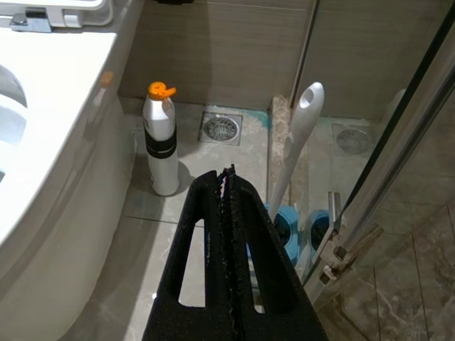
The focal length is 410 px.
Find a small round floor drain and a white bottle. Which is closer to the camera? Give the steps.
Small round floor drain: pixel (219, 128), depth ≈ 96.6 cm
White bottle: pixel (159, 108), depth ≈ 68.4 cm
Compare the depths: 68.4 < 96.6
Closer to the camera: white bottle
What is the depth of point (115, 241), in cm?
81.6
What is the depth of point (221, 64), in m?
0.908
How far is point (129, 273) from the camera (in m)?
0.781
